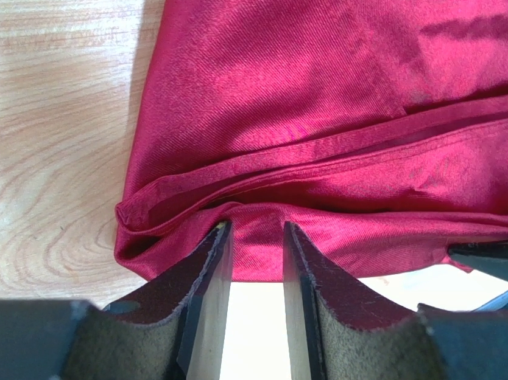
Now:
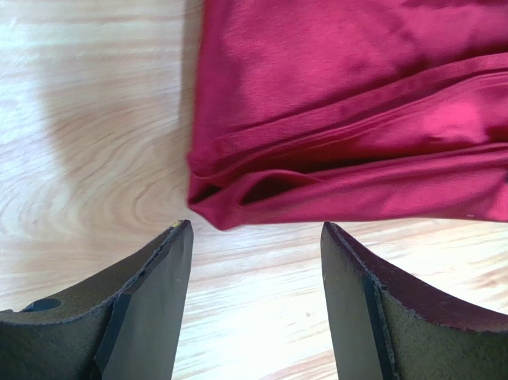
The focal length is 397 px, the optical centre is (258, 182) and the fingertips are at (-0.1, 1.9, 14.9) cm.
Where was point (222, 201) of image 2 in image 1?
[163, 251]
